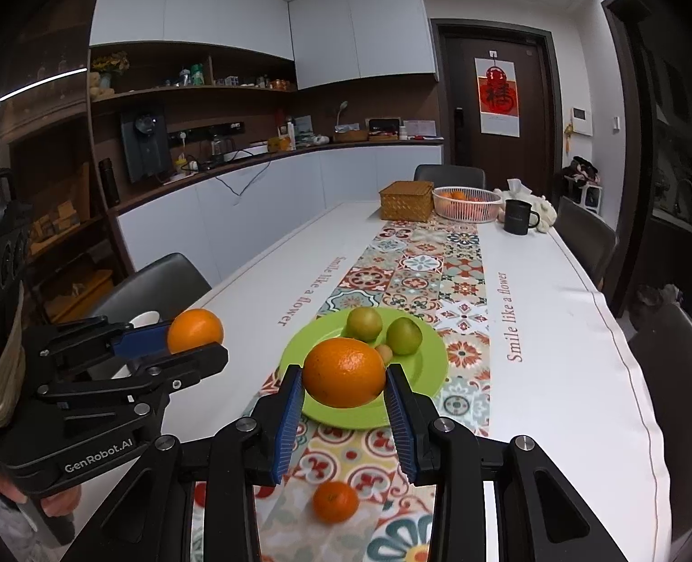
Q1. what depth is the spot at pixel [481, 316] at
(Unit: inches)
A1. 16.9

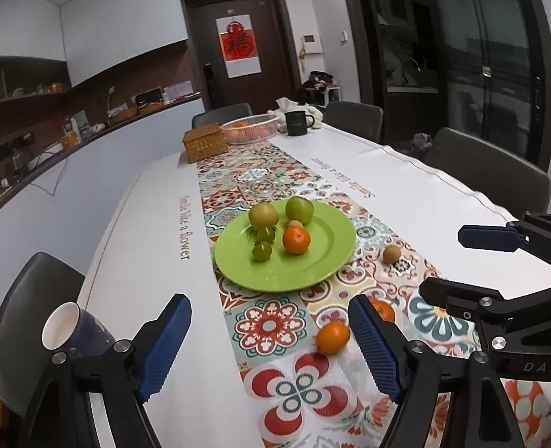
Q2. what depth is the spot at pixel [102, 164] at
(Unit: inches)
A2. 57.7

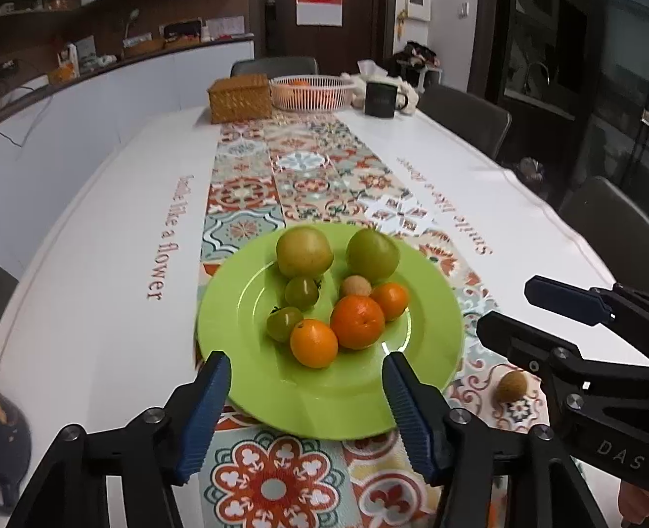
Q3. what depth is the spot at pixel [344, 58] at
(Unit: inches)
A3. 75.6

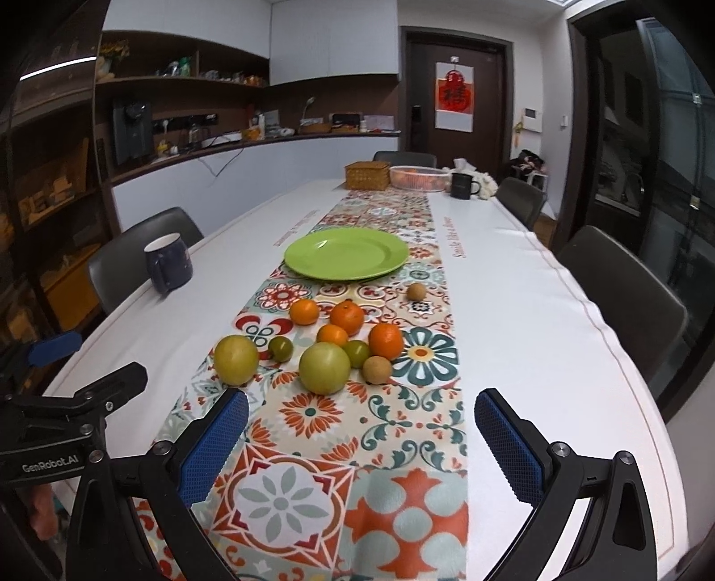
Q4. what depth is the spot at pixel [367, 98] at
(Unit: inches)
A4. 71.3

